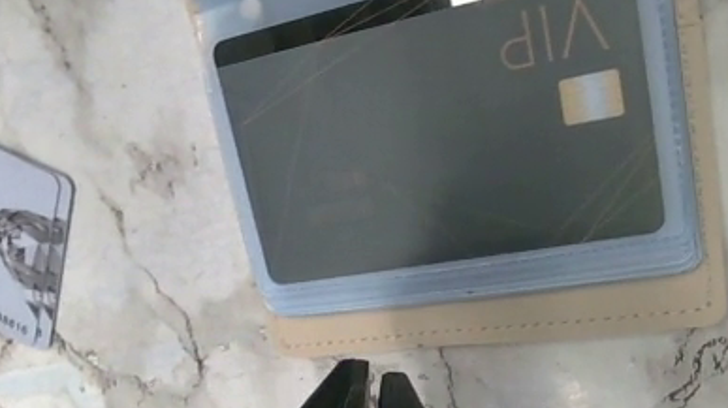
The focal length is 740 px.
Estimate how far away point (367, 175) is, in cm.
15.3
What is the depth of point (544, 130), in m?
0.139
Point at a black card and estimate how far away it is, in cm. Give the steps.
Location: (459, 119)
Endpoints: (244, 176), (645, 80)
Apparent span = sqrt((645 - 244)**2 + (176 - 80)**2) = 412 px
Physical span ~ 8.4 cm
Depth = focal length * physical span / apparent span = 740 * 8.4 / 412 = 15.1 cm
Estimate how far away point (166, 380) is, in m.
0.203
